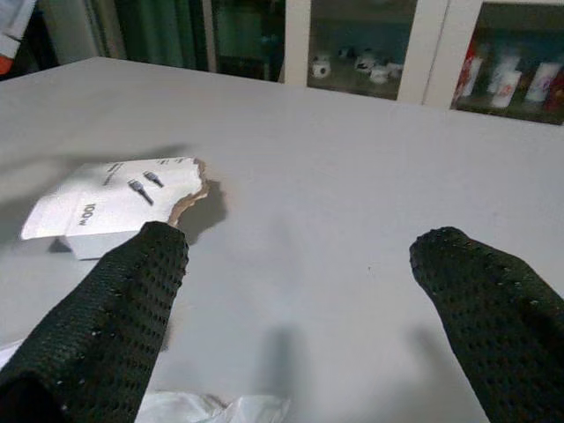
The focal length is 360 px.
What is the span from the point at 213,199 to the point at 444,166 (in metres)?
0.223

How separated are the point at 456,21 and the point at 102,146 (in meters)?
0.760

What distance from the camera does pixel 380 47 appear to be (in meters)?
0.888

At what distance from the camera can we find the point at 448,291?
0.088 m

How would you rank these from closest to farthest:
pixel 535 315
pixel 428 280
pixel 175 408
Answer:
1. pixel 535 315
2. pixel 428 280
3. pixel 175 408

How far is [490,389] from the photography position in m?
0.072

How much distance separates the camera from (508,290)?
6.8 centimetres

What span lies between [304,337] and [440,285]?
0.111 m

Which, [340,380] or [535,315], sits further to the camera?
[340,380]

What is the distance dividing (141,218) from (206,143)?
162 mm

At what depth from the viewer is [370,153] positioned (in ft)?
1.193

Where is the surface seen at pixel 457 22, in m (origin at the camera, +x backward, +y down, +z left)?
(-0.758, -0.395, -0.378)

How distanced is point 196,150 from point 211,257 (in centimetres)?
16.2

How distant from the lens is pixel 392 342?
7.27 inches

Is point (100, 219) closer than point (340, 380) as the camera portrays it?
No

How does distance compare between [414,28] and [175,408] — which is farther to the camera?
[414,28]

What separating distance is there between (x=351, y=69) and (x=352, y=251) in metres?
0.822

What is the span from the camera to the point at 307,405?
0.158 metres

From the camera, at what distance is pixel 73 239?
0.225 metres

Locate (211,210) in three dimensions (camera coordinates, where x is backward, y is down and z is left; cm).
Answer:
(-28.2, 0.3, 5.5)

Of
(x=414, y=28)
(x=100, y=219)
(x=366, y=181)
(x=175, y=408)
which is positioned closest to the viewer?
(x=175, y=408)

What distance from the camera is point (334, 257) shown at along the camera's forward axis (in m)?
0.237

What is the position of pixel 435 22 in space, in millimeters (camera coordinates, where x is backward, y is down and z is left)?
(-773, -402, -338)
